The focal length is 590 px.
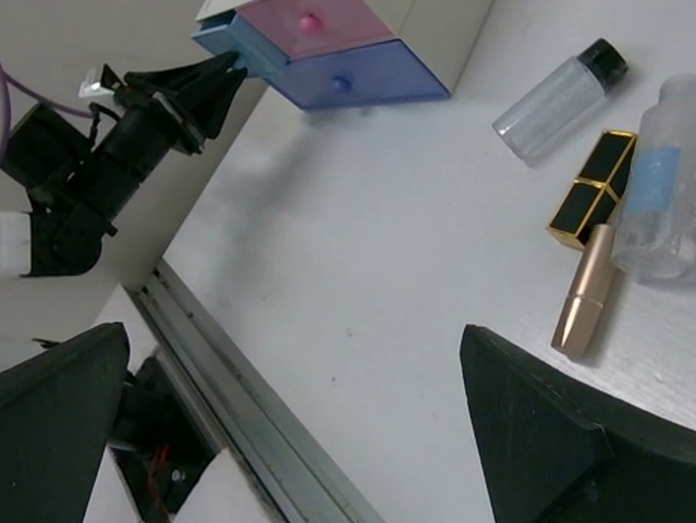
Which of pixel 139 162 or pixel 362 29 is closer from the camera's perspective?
pixel 362 29

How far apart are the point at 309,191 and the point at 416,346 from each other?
0.247 metres

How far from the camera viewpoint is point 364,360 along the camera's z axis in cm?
46.5

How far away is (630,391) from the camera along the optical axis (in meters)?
0.325

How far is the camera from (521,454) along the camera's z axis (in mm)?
105

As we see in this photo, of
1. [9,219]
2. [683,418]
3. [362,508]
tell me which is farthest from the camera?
[9,219]

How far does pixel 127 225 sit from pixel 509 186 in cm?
57.0

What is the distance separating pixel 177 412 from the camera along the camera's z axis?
586 mm

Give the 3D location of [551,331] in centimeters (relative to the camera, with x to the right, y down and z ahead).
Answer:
(12.6, 4.4, 37.1)

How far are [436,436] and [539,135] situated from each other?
0.726 ft

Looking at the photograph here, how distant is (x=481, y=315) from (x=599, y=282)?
0.283 ft

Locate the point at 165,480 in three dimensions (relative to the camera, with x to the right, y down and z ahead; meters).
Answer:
(-0.177, 0.211, 0.556)

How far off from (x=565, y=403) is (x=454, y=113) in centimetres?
45.7

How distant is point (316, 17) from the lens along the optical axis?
490mm

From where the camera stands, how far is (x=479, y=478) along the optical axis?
36.1 centimetres

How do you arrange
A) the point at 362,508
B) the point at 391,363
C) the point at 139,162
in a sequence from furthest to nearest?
the point at 139,162 → the point at 391,363 → the point at 362,508

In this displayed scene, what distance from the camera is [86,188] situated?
52.3 cm

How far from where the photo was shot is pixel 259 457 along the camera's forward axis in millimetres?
502

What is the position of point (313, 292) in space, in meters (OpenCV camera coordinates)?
(-0.032, 0.029, 0.544)

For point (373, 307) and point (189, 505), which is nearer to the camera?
point (373, 307)

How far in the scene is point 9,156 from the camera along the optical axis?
0.484 m

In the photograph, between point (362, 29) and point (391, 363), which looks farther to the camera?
point (362, 29)

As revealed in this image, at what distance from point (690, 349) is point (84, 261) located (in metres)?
0.473
